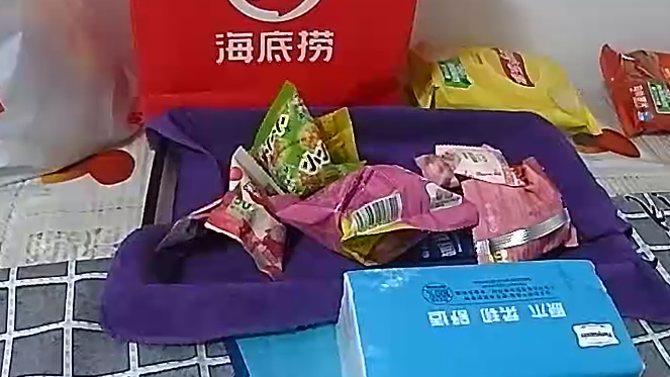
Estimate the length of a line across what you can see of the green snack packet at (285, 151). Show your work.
True size ≈ 4.8 cm
Edges: (264, 168), (319, 125)
Apparent size = √((319 - 264)² + (168 - 125)²) = 70 px
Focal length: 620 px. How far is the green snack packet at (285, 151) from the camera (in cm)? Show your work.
Depth = focal length × true size / apparent size = 620 × 4.8 / 70 = 42.5 cm
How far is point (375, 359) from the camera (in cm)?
30.4
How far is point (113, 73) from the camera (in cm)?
47.4
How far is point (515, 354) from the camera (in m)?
0.315
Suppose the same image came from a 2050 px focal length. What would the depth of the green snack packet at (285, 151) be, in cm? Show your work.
Depth = focal length × true size / apparent size = 2050 × 4.8 / 70 = 140.6 cm
